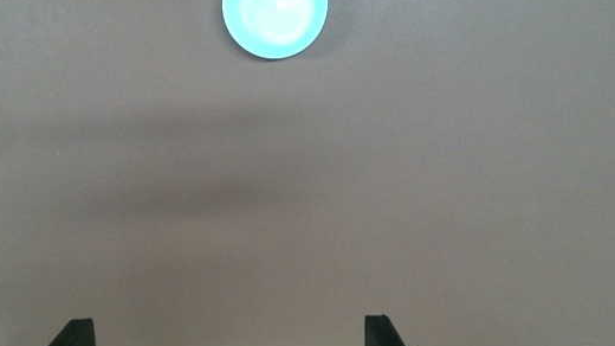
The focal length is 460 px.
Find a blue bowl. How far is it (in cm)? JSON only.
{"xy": [274, 4], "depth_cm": 55.5}
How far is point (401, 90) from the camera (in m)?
0.568
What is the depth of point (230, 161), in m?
0.610
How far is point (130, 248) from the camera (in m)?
0.654
